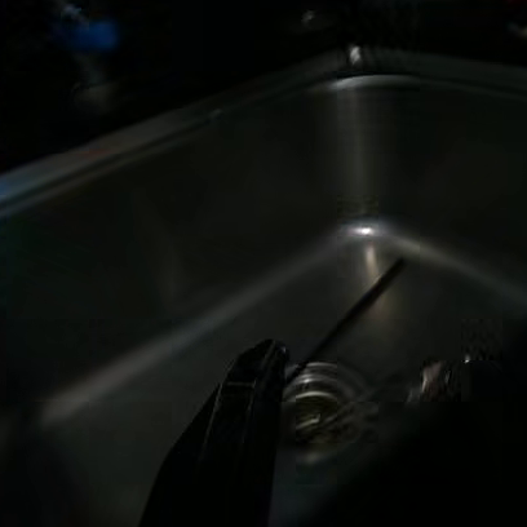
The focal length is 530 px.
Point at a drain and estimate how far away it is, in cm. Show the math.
Pixel: (330, 408)
Endpoints: (289, 445), (359, 375)
Size in pixels = sqrt((359 - 289)^2 + (445 - 375)^2) = 99 px
Physical size ≈ 9.0 cm
Distance = focal length * physical size / size in pixels = 530 * 9.0 / 99 = 48.2 cm
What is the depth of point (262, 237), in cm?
54.9
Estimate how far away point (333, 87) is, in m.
0.53
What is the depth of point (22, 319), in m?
0.42
